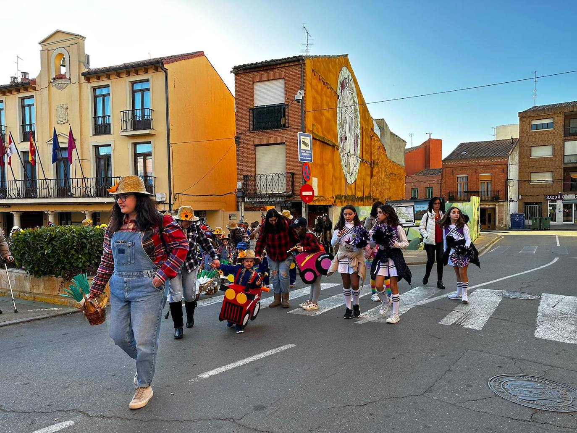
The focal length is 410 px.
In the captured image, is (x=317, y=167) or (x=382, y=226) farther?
(x=317, y=167)

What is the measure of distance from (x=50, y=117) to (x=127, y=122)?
16.7 feet

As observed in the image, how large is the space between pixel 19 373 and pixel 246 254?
295cm

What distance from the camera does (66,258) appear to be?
7688mm

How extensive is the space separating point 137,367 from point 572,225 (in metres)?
49.9

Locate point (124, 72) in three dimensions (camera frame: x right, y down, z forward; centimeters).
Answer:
(-834, -732, 2067)

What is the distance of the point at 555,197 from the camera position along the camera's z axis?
45.7 metres

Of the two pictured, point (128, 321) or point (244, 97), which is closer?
point (128, 321)

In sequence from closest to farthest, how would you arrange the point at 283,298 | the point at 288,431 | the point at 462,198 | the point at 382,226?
the point at 288,431, the point at 382,226, the point at 283,298, the point at 462,198

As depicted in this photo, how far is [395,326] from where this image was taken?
18.9 ft

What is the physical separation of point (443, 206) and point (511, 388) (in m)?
6.98

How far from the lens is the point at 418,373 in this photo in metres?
4.11

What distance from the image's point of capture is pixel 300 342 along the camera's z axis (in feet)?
16.9

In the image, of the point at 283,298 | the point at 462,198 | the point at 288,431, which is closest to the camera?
the point at 288,431

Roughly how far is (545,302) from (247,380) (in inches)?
231

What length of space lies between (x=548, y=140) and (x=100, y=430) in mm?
54668

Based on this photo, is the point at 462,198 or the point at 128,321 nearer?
the point at 128,321

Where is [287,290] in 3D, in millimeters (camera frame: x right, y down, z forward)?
(-26, 1302, 7102)

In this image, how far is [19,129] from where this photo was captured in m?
23.4

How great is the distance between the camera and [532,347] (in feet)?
15.9

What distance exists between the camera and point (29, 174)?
23625mm

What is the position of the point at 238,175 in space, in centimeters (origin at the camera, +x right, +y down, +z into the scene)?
(-254, -206, 2050)

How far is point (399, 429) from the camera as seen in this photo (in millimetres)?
3086
